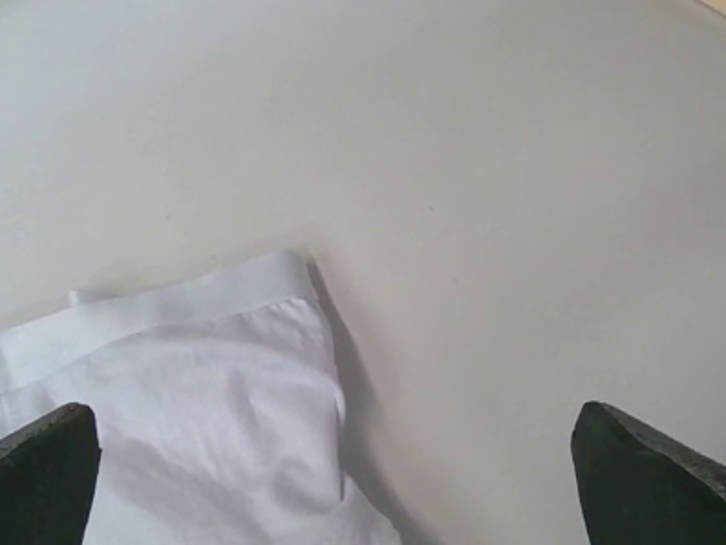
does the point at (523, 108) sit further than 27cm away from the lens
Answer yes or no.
yes
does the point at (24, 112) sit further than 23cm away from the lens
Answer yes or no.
yes
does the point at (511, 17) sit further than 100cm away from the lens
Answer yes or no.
no
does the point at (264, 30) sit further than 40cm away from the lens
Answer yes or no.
yes
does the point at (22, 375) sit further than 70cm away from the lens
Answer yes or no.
no
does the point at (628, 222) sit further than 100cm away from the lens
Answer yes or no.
no
